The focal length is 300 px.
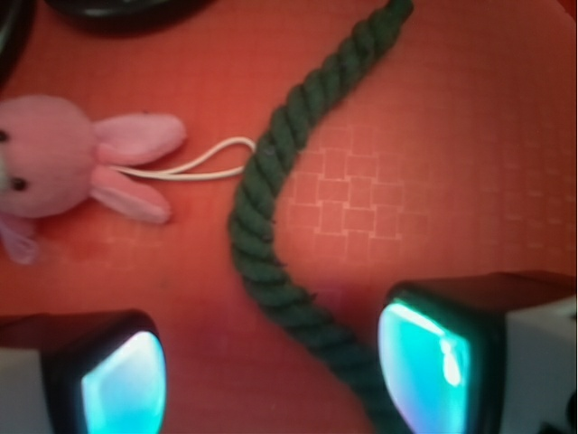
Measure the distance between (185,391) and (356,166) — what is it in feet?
0.28

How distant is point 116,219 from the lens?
0.299 ft

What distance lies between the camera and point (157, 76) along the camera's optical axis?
3.78 inches

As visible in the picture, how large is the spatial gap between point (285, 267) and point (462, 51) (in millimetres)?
94

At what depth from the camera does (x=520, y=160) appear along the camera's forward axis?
9.1cm

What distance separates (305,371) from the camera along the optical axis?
0.09 meters

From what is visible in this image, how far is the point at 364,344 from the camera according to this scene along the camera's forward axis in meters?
0.08

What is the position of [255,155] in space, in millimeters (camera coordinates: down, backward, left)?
(-19, -86, 6)

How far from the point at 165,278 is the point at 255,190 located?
3.8 cm

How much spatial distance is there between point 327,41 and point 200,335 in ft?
0.33

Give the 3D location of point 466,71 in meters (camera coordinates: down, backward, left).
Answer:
(-0.050, -0.094, -0.064)

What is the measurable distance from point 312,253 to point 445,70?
0.248 ft

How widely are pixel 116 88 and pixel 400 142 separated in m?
0.10

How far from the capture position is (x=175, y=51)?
0.318 feet

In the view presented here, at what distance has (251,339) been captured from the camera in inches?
3.40

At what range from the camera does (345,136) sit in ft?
0.30

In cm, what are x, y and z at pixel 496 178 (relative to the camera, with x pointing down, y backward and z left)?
(-1.4, -9.0, -7.0)

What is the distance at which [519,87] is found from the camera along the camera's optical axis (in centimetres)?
9.4
